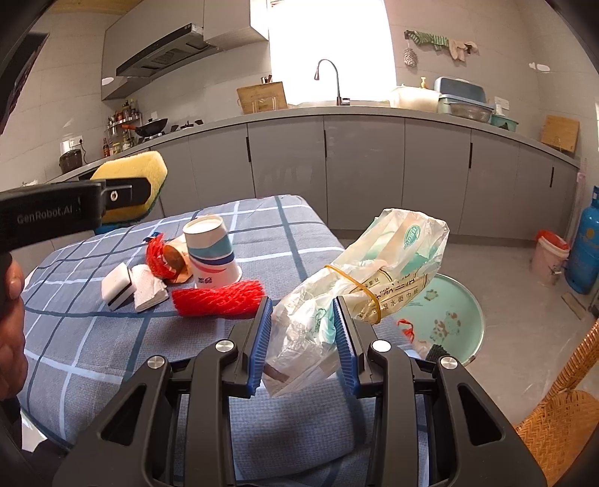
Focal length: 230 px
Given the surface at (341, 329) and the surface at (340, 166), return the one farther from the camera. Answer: the surface at (340, 166)
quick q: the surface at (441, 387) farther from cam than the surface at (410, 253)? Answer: no
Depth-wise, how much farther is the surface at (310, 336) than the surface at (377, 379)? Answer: 39 millimetres
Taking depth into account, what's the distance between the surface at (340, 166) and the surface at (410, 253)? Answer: 1122 millimetres
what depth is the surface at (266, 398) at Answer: 152 millimetres
